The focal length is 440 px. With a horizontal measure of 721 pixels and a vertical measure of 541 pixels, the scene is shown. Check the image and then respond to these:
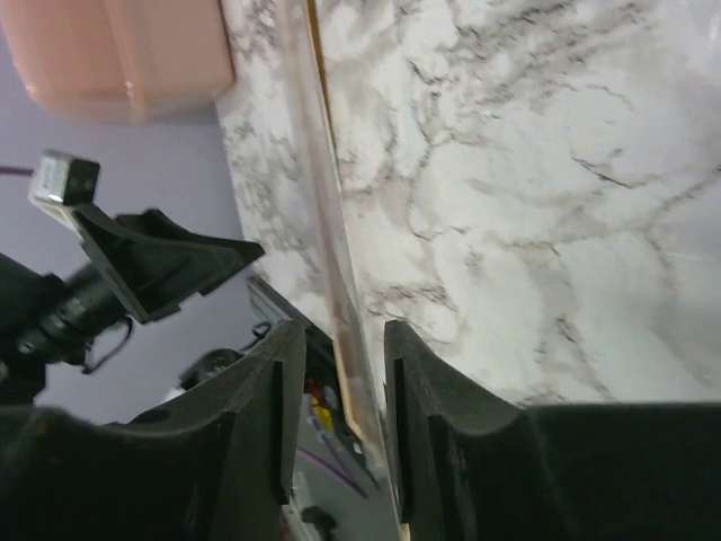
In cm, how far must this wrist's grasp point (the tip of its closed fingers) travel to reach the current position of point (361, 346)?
26.3

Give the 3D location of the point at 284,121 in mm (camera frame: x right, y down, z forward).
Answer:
(-77, -149, 432)

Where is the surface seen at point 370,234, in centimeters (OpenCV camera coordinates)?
(0.5, -2.9, 33.5)

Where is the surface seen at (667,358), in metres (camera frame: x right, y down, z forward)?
(0.109, 0.031, 0.157)

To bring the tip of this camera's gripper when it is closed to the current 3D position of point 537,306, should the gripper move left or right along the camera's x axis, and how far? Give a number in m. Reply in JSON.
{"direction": "right", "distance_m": 0.087}

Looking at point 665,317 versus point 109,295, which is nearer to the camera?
point 665,317

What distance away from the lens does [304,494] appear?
89.4 centimetres

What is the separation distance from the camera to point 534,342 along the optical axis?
214 millimetres

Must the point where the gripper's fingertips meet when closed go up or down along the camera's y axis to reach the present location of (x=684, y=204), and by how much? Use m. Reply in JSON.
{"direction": "up", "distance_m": 0.041}

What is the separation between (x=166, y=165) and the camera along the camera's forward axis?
0.702 m

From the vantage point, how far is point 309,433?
676 millimetres

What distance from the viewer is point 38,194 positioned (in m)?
0.347

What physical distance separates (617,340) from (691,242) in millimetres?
49

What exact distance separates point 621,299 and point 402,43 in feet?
0.563

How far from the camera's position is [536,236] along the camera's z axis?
7.66 inches

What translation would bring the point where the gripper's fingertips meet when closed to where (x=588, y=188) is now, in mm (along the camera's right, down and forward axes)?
(91, -52, 18)

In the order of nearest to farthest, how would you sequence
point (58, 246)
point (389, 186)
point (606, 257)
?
point (606, 257)
point (389, 186)
point (58, 246)

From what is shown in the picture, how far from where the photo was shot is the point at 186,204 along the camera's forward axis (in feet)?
2.400

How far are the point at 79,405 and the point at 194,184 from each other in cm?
41.6

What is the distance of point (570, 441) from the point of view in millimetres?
32

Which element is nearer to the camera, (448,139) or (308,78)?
(448,139)

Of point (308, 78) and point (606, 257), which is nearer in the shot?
point (606, 257)

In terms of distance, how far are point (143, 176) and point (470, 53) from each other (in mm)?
634

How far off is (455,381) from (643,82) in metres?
0.119

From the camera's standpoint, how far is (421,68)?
232mm

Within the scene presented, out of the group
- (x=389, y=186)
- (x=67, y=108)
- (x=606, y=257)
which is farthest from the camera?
(x=67, y=108)

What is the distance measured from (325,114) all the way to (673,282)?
10.73 inches
